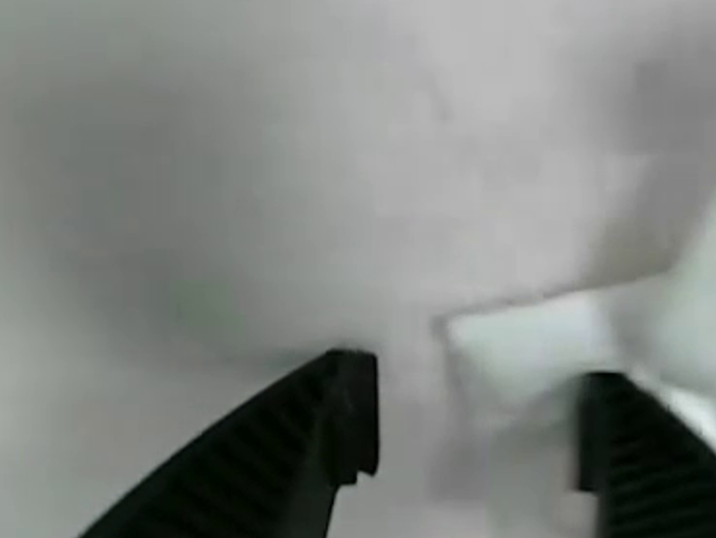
Question: Can you tell me whether pixel (41, 513) or pixel (528, 329) is closer to the camera?
Answer: Pixel (528, 329)

